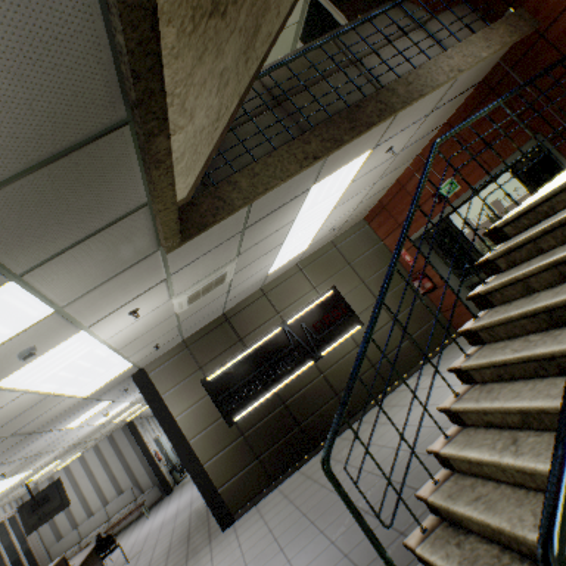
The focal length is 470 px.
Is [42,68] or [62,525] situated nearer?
[42,68]

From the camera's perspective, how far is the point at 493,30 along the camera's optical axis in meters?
5.26

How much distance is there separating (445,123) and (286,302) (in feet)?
15.9

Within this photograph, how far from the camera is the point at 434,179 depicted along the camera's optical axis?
8.45 metres

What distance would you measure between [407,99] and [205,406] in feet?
23.1

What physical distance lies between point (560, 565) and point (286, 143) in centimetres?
416

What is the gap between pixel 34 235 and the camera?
2560mm

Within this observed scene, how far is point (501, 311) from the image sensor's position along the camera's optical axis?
3.91m

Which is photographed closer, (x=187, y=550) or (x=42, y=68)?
(x=42, y=68)

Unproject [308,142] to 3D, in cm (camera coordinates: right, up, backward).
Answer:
(24, 139, -450)

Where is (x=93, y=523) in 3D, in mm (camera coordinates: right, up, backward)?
(-7481, -9264, -19157)

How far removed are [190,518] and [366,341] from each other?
10306 millimetres

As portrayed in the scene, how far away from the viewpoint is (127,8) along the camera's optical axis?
1483mm

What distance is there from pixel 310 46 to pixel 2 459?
855 cm

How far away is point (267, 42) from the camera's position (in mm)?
4404

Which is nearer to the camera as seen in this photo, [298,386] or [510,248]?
[510,248]

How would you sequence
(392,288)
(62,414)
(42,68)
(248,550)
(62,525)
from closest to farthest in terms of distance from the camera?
(42,68), (248,550), (62,414), (392,288), (62,525)

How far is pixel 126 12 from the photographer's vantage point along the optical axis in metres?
1.50

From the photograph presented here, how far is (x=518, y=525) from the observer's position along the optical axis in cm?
283

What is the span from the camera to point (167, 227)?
3.52 metres

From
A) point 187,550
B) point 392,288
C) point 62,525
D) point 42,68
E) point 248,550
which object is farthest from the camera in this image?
point 62,525

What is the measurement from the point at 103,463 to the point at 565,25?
20.7m

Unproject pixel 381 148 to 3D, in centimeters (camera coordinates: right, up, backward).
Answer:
(127, 180, -614)
